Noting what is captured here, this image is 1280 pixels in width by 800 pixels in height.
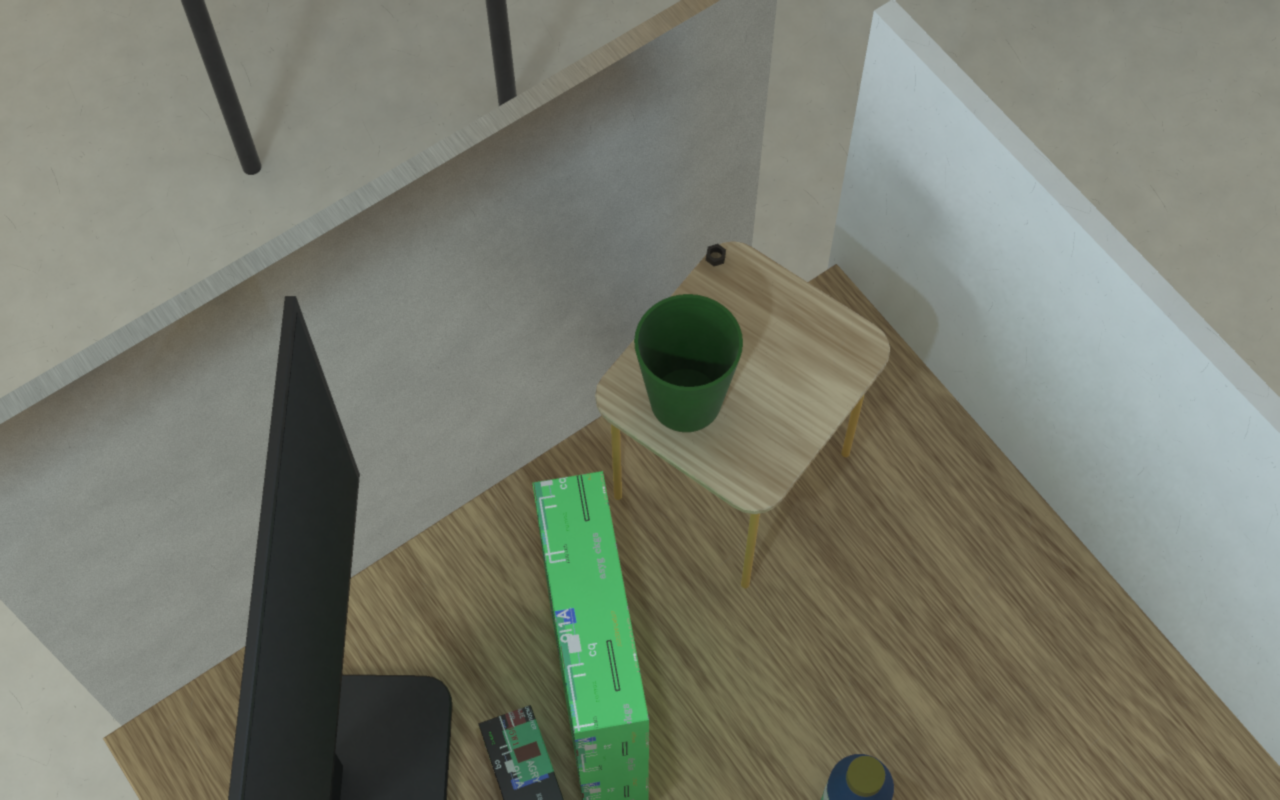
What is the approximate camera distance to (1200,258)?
2.550 meters

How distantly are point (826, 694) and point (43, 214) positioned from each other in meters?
1.507

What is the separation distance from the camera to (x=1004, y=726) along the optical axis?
1.593 metres

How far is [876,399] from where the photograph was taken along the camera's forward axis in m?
1.731

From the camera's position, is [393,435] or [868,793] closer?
[868,793]

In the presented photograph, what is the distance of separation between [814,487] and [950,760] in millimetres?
279

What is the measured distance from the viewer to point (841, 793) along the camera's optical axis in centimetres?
146.6

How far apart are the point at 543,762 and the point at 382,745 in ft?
0.482

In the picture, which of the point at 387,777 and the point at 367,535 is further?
the point at 367,535

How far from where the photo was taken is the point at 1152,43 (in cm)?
271.1

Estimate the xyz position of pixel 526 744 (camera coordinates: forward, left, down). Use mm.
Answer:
(1546, 97, 293)

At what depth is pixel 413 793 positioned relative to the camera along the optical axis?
1.559 meters

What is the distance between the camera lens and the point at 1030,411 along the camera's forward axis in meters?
1.609

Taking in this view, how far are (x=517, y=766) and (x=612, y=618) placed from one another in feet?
0.858

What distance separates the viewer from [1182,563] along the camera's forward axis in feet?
4.996

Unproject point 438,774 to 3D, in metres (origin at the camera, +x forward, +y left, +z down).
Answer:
(1.566, 0.174, 0.323)

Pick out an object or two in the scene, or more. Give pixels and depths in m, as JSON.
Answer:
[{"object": "cup", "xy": [687, 358], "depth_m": 1.485}, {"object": "bottle", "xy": [859, 780], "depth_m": 1.444}]
